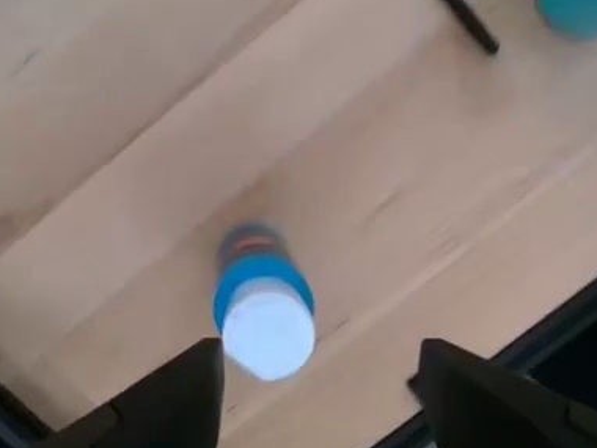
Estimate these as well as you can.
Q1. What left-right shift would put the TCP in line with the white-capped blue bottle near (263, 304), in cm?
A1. 1.5 centimeters to the left

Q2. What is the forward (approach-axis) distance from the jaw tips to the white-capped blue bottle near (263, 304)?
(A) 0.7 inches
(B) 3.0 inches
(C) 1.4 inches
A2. C

